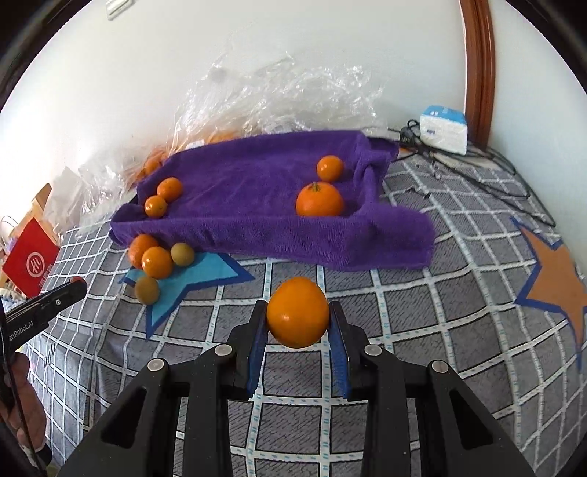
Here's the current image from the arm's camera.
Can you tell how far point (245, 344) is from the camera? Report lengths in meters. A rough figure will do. 0.08 meters.
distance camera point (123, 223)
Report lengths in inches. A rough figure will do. 9 inches.
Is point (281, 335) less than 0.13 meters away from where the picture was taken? Yes.
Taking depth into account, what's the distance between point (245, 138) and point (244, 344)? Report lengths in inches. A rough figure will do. 13 inches.
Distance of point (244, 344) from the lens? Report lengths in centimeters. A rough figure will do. 8 centimeters.
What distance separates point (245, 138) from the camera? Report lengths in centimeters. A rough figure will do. 32 centimeters.
